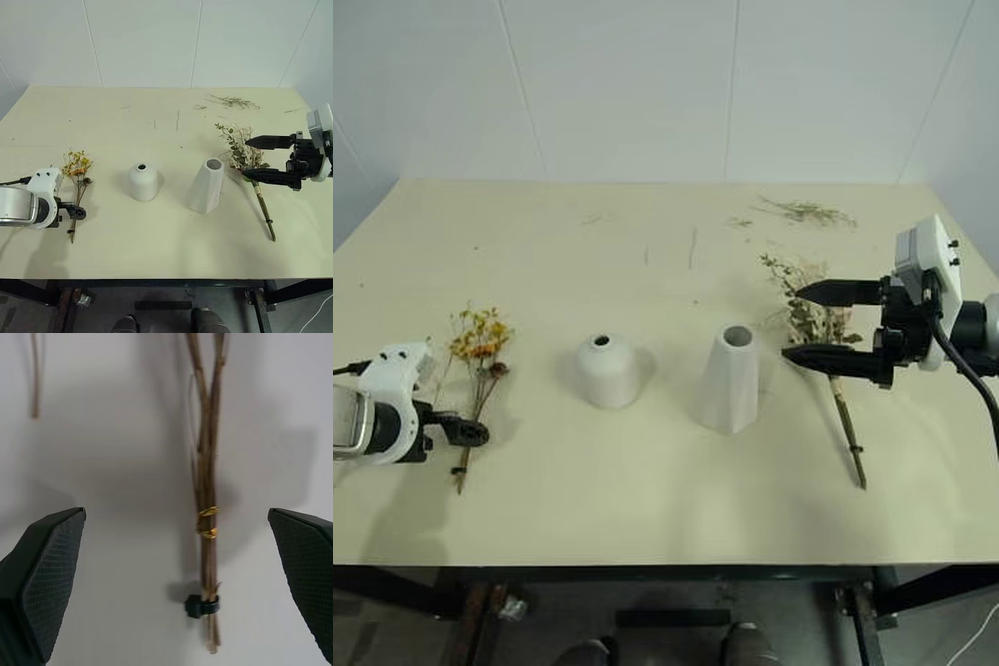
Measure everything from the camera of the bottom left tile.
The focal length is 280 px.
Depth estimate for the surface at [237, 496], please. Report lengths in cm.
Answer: 11.0 centimeters.
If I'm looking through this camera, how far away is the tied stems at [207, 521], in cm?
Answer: 11.0 centimeters from the camera.
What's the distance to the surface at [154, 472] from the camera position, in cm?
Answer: Roughly 10.8 centimeters.
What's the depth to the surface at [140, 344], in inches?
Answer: Around 4.0 inches.
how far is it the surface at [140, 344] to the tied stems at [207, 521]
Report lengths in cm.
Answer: 7.3 centimeters or so.
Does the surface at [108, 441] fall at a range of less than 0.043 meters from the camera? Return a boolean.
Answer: False
